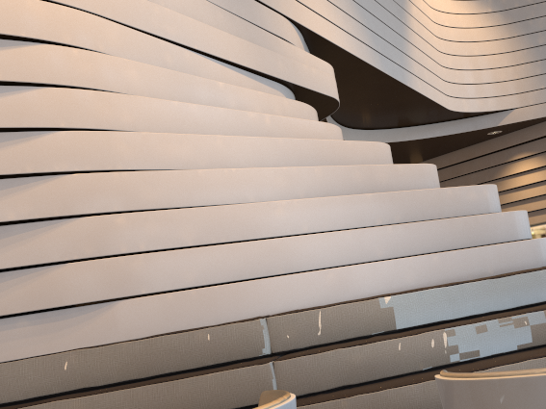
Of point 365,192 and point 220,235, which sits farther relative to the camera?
point 365,192

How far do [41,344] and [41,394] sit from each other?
0.20 meters

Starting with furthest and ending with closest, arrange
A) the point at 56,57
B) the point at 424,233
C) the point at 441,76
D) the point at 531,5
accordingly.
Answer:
the point at 531,5 → the point at 441,76 → the point at 424,233 → the point at 56,57

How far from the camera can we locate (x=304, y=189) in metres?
4.27

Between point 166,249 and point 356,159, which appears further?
point 356,159

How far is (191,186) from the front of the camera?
3.84 m

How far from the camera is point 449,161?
40.6 ft

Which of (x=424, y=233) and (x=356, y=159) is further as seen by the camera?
(x=356, y=159)

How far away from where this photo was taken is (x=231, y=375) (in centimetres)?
341

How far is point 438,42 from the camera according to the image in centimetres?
1020

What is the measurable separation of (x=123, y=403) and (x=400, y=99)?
6.41 metres

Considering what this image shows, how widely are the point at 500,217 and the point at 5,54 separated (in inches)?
109

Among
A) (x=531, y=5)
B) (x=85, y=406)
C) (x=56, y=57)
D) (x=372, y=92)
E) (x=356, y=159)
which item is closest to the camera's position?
(x=85, y=406)

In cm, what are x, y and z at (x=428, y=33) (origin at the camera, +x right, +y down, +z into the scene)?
(178, -197, 981)

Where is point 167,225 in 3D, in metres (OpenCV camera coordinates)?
(-0.46, 0.09, 3.69)

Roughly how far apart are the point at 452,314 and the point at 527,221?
123 centimetres

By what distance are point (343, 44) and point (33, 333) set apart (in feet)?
13.8

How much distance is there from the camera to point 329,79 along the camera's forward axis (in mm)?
6129

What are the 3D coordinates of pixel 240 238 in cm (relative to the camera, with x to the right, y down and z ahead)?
(-15, 16, 388)

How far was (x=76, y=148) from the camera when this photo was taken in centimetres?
354

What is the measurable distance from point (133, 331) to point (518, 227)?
2388 millimetres

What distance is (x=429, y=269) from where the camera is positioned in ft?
13.8

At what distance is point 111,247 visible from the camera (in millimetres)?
3538
